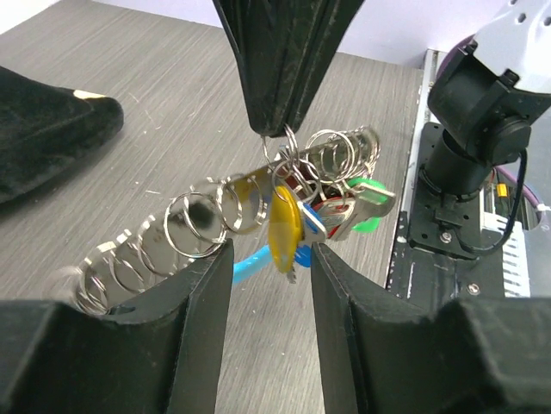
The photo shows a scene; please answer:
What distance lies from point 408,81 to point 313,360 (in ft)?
1.46

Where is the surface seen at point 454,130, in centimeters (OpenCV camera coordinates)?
(16.1, -7.0, 30.3)

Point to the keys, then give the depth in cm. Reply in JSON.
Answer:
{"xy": [331, 211], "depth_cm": 15.7}

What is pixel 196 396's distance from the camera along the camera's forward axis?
0.274ft

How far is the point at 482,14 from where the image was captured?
0.52 metres

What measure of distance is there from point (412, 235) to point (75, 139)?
1.230 feet

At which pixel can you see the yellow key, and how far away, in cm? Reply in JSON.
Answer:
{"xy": [284, 228], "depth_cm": 13.8}

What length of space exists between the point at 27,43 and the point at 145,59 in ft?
0.70

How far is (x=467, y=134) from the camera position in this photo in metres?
0.29

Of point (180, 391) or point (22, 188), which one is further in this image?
point (22, 188)

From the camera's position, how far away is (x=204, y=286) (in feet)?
0.30

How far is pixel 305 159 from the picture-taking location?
0.463 feet

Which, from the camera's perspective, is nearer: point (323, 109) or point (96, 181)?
point (96, 181)

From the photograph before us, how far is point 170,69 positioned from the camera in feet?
1.74

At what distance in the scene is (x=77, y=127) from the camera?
36.7 cm

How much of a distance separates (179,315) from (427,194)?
36.5 cm

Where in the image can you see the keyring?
[207, 220]

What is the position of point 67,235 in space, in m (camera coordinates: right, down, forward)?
(-0.214, 0.027, 0.345)

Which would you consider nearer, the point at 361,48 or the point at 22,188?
the point at 22,188

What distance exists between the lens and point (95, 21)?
2.030ft
